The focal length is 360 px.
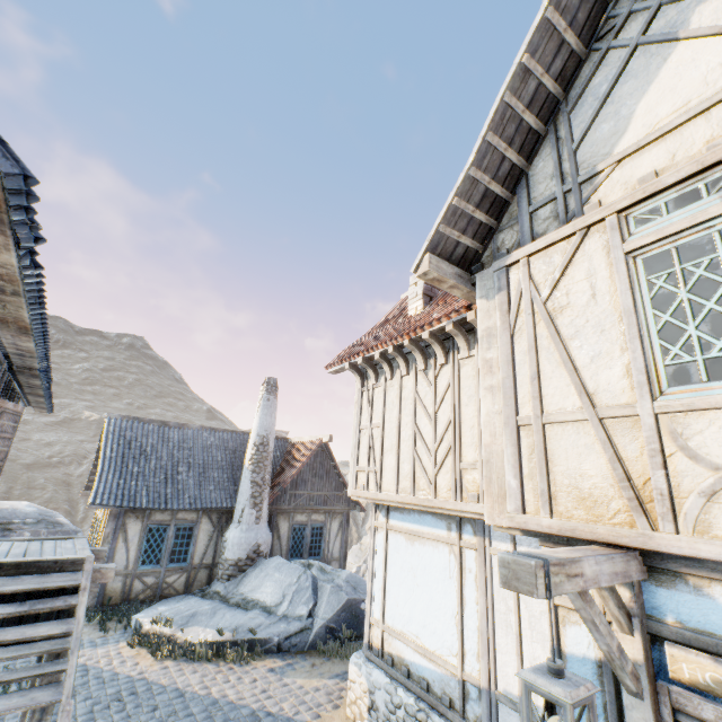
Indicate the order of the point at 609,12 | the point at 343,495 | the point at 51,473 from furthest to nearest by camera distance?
the point at 51,473
the point at 343,495
the point at 609,12

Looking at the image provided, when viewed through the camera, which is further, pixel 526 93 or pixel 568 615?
pixel 526 93

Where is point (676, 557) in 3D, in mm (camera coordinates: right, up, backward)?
(2264, -1413, -2592)

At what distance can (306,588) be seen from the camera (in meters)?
10.9

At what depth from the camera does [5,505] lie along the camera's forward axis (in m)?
12.6

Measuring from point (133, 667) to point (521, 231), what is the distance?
1171 centimetres

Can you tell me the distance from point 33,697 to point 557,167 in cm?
802

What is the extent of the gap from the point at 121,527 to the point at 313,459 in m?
6.99

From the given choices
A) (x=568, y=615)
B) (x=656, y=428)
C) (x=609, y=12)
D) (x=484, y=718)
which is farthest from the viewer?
(x=484, y=718)

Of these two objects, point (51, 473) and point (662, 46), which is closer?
point (662, 46)

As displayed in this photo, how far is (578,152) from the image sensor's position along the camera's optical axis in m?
4.13

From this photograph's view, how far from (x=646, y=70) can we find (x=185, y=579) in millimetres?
16358

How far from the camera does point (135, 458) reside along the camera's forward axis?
1298 centimetres

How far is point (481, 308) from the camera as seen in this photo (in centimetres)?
453

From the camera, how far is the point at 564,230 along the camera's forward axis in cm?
376

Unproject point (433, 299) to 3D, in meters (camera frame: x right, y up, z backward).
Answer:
(1.74, 1.47, -8.62)

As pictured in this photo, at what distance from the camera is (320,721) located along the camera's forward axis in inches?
267

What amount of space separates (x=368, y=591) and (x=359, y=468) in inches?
100

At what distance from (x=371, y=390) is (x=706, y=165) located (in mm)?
6259

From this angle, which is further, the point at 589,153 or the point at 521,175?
the point at 521,175

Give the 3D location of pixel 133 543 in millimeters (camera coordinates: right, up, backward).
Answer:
(-7404, -5934, -11758)

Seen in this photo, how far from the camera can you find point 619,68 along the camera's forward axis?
3900mm

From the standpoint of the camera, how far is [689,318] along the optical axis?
9.06 feet
